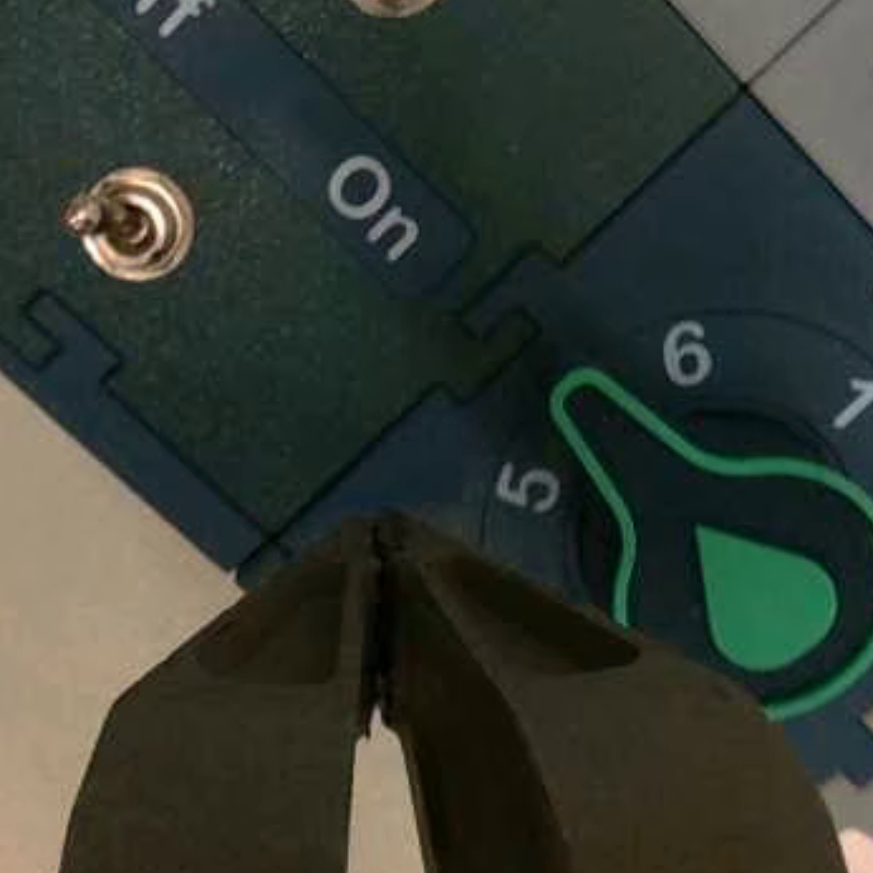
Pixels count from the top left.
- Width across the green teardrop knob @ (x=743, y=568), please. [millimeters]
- 20 mm
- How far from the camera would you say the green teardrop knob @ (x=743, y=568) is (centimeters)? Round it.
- 15 cm
